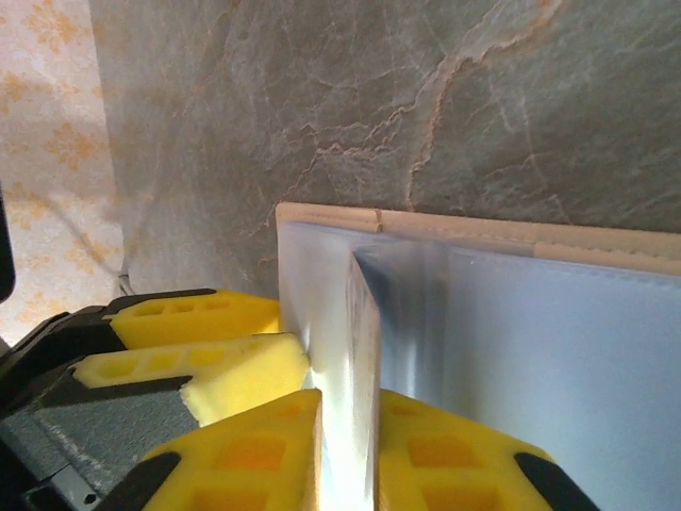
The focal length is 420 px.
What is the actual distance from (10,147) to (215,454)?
0.597 metres

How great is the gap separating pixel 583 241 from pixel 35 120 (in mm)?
627

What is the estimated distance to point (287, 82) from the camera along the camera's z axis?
0.458 ft

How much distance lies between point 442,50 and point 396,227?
0.134 feet

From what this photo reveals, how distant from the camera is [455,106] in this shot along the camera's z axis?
3.41 inches

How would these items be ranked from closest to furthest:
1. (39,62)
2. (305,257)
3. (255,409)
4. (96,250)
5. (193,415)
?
1. (255,409)
2. (193,415)
3. (305,257)
4. (39,62)
5. (96,250)

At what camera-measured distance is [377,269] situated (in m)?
0.106

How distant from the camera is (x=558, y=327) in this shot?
71mm

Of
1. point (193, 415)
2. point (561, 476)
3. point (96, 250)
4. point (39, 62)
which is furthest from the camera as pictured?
point (96, 250)

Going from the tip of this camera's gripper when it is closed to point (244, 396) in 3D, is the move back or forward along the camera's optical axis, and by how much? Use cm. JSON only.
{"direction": "forward", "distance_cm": 2.1}

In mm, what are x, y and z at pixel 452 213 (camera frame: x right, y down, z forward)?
(24, -9, 92)

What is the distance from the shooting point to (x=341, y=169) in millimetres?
123

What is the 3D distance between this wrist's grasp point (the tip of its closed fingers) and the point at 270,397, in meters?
0.036

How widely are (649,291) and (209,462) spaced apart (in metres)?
0.071

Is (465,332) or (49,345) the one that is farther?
(49,345)

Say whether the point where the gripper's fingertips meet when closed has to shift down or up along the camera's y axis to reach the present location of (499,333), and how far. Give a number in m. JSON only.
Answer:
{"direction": "up", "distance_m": 0.019}

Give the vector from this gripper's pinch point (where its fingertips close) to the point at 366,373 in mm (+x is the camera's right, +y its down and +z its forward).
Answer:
(5, -5, 9)

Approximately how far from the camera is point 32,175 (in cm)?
51.4

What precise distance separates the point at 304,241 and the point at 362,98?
0.161ft

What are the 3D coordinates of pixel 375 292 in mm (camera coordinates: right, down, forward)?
(8, 10, 107)

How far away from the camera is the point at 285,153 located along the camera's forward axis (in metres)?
0.148

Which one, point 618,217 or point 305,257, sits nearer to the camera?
point 618,217

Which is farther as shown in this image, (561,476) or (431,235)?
(431,235)

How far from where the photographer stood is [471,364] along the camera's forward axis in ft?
0.282

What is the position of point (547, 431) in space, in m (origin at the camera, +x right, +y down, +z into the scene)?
(0.037, 0.032, 0.075)

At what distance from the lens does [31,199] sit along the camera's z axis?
51.8 centimetres
